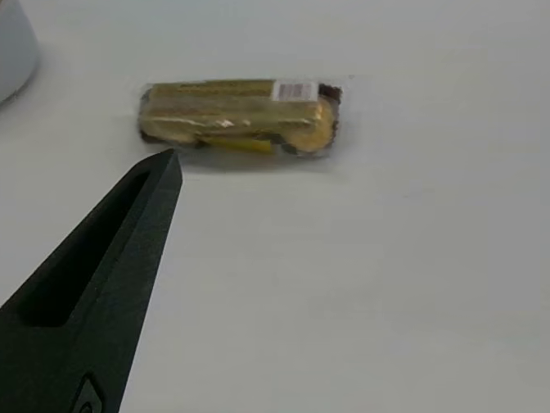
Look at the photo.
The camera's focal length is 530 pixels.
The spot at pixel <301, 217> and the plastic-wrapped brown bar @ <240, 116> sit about 6.6 centimetres from each other.
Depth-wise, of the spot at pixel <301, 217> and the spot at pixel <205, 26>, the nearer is the spot at pixel <301, 217>.
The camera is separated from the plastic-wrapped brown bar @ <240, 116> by 29.9 centimetres.
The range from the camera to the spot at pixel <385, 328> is 24.3 centimetres.
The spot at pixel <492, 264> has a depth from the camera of 25.5 centimetres.
